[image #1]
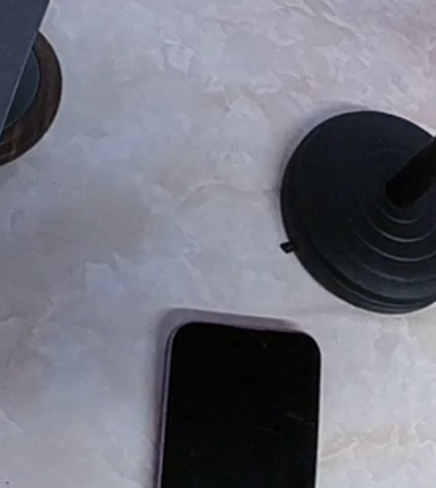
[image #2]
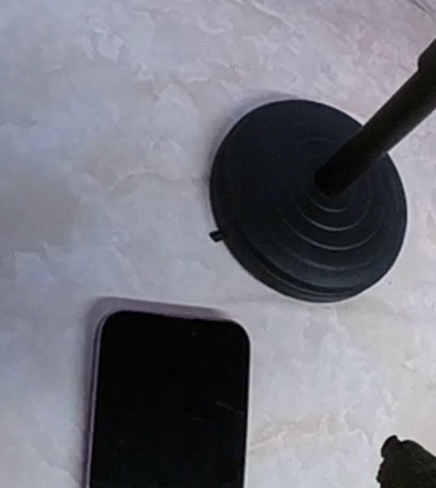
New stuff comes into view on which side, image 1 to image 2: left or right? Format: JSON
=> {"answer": "right"}
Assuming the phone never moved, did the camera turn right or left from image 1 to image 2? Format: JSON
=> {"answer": "right"}
